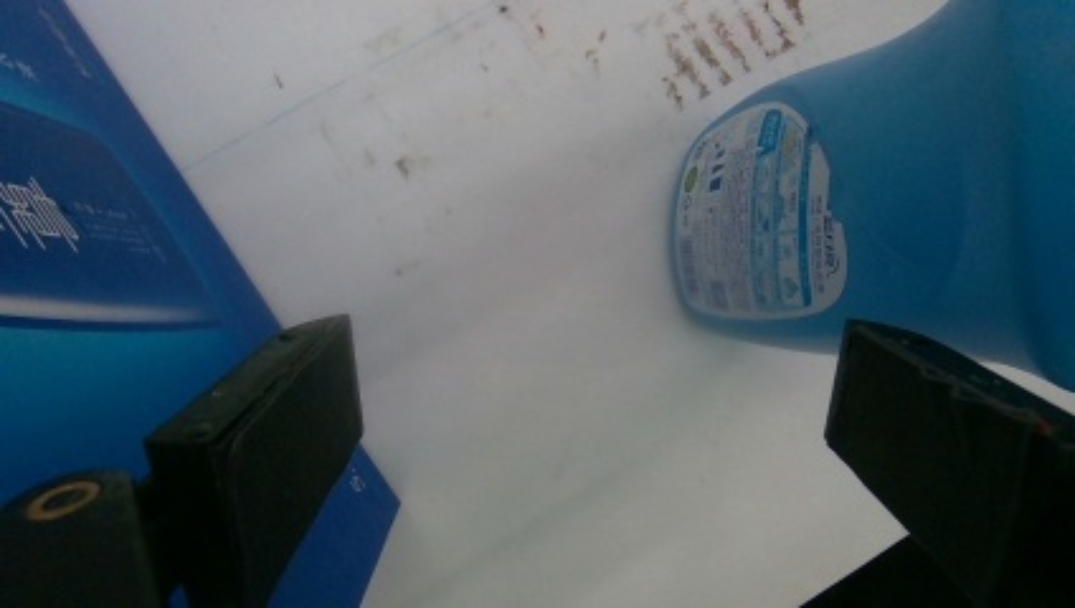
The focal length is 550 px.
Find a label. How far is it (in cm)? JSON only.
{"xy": [756, 234], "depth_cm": 15.9}
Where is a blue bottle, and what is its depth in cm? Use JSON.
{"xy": [875, 201], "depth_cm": 11.2}
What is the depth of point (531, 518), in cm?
23.6
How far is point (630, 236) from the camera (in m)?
0.23
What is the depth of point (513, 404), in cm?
23.3
